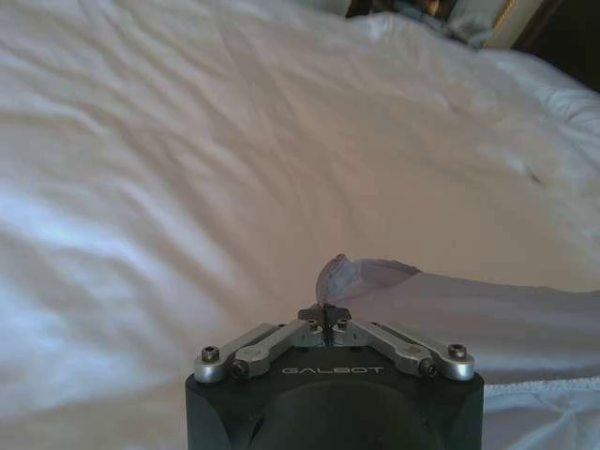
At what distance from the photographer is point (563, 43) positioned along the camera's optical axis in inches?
67.46

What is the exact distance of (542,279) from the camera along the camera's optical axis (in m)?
0.53

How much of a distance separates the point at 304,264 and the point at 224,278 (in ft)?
0.29

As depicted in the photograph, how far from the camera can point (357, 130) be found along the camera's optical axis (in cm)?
66.1

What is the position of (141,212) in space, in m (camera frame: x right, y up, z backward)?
(-0.153, 0.017, -0.350)

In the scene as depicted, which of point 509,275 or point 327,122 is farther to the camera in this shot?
point 327,122

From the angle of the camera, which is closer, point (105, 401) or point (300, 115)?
point (105, 401)

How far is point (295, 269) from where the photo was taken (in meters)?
0.38

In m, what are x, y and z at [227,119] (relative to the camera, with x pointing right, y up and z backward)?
(-0.107, 0.159, -0.533)

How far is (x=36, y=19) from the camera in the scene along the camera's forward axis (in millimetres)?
561

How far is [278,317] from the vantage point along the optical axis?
0.34 metres

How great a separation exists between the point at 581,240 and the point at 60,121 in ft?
2.67

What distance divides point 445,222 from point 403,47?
0.96 meters

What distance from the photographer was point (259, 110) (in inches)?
23.02

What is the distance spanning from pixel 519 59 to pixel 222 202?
174.0cm

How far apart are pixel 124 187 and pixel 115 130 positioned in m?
0.11

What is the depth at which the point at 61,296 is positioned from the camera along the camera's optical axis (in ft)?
0.91

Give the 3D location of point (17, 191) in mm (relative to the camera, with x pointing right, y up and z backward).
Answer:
(-248, 33, -319)

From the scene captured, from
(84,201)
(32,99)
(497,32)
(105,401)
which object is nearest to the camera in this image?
(105,401)

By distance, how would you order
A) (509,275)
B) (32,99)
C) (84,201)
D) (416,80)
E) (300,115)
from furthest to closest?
(416,80), (300,115), (509,275), (32,99), (84,201)

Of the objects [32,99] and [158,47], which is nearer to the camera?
[32,99]

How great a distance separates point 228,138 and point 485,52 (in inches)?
62.40

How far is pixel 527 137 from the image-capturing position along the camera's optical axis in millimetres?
861
